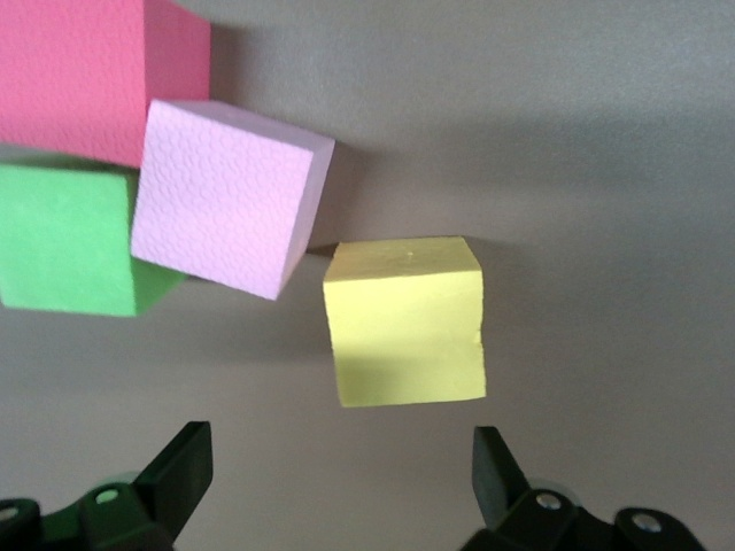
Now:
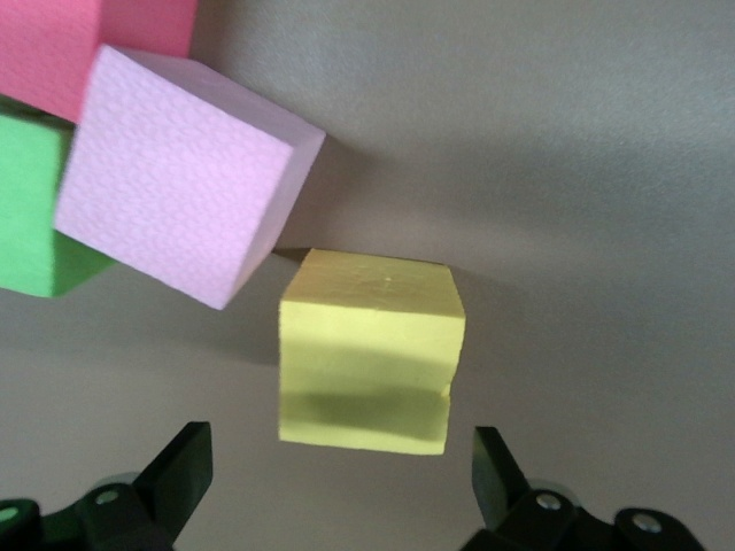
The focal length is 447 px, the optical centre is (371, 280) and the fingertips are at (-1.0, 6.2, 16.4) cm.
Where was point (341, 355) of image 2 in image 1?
[380, 321]
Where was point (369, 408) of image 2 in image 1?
[411, 365]
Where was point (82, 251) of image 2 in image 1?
[152, 274]
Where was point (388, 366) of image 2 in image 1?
[422, 324]
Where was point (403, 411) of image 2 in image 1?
[442, 363]
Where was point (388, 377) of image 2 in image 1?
[424, 334]
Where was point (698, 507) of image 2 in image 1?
out of view
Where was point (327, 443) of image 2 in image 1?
[381, 403]
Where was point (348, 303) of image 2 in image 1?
[379, 275]
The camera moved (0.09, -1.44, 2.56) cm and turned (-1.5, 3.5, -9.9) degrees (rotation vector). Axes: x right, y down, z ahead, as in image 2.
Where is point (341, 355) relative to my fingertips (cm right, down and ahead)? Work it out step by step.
Same point in image 1: (380, 321)
Lens distortion: small
Without the rotation = (380, 321) rotated by (1.5, -3.5, 9.9) degrees = (347, 308)
Disparity in y = 308 - 355 = -47 px
Pixels from centre = 308 - 280 = 28 px
Depth = (focal length * move down - pixels from centre * move ahead) / disparity = (447 * (-1.44) - 28 * 2.56) / (-47) = (-643.68 - 71.68) / (-47) = -715.36 / (-47) = 15.2 cm
Right of the camera = (x - centre x) * depth / focal length = (341 - 371) * 15.2 / 447 = -1.0 cm
Down from the camera = (y - centre y) * depth / focal length = (355 - 280) * 15.2 / 447 = 2.6 cm
Offset = (right, down, depth) - fingertips = (-1.0, 2.6, 15.2) - (-1.0, 6.2, 16.4) = (0.0, -3.6, -1.2) cm
Is that point where the fingertips would close? no
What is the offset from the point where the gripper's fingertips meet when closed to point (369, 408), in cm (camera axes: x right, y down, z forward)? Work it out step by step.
Same point in image 1: (411, 365)
Lens distortion: small
Without the rotation = (411, 365) rotated by (1.5, -3.5, 9.9) degrees = (370, 356)
Disparity in y = 356 - 408 = -52 px
Pixels from centre = 356 - 280 = 76 px
Depth = (focal length * move down - pixels from centre * move ahead) / disparity = (447 * (-1.44) - 76 * 2.56) / (-52) = (-643.68 - 194.56) / (-52) = -838.24 / (-52) = 16.1 cm
Right of the camera = (x - centre x) * depth / focal length = (369 - 371) * 16.1 / 447 = -0.1 cm
Down from the camera = (y - centre y) * depth / focal length = (408 - 280) * 16.1 / 447 = 4.6 cm
Offset = (right, down, depth) - fingertips = (-0.1, 4.6, 16.1) - (-1.0, 6.2, 16.4) = (0.9, -1.6, -0.3) cm
Is that point where the fingertips would close? maybe
